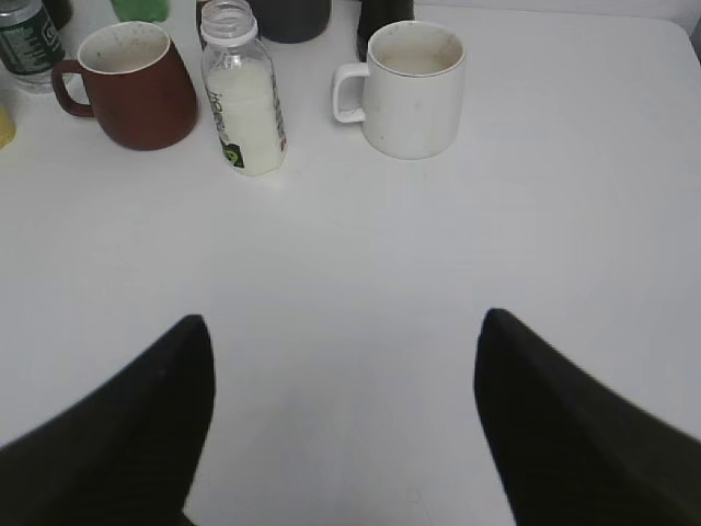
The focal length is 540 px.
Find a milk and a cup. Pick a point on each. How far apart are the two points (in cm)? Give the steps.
Milk: pixel (244, 101), depth: about 40.3 cm
Cup: pixel (410, 114), depth: about 44.1 cm
Gap in the image plane: about 12.8 cm
Depth gap = 44.1 - 40.3 = 3.8 cm
Straight-line distance = sqrt(gap in the image plane^2 + depth gap^2) = sqrt(12.8^2 + 3.8^2) = 13.4 cm
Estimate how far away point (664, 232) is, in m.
0.421
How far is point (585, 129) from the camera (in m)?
0.493
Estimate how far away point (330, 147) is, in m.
0.486
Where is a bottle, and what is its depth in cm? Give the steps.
Position in the image: (237, 65)
Edges: (207, 93), (274, 79)
Apparent size = sqrt((274 - 207)^2 + (93 - 79)^2) = 68 px
Physical size: about 5.0 cm
Depth = focal length * physical size / apparent size = 540 * 5.0 / 68 = 39.7 cm
